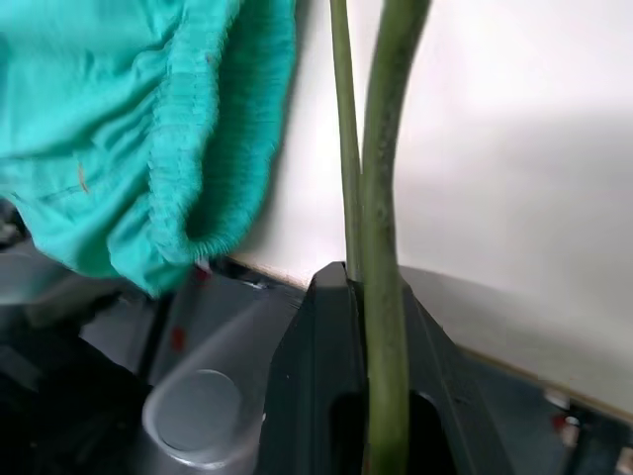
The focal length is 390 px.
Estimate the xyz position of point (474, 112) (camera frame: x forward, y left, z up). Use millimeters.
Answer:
(97, -41, 31)

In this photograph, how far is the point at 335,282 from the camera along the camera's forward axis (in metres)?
0.078

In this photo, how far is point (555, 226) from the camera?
0.292 feet

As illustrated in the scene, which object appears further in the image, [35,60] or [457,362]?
[35,60]

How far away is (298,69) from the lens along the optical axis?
0.411ft

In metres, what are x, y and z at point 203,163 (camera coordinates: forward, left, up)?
(0.120, 0.033, 0.023)

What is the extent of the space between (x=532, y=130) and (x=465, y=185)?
0.065ft

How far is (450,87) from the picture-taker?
9.9 cm

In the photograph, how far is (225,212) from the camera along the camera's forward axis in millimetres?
124

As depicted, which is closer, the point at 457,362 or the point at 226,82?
the point at 457,362

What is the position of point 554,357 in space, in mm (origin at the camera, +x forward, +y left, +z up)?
(89, -56, -28)

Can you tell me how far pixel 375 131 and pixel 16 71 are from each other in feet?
0.465

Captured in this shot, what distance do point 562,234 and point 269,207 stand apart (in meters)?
0.083

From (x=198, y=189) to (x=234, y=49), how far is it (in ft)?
0.149

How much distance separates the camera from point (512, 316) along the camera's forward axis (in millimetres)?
93

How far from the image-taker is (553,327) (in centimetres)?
8.9

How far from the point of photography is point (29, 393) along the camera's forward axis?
0.826ft

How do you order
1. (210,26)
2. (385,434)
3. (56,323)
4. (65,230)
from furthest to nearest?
1. (56,323)
2. (65,230)
3. (210,26)
4. (385,434)

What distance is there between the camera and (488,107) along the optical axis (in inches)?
3.78

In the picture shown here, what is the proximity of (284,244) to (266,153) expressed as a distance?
3.0 cm

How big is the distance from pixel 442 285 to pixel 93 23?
0.130 m

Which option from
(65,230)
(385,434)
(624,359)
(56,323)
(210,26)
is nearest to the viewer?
(385,434)
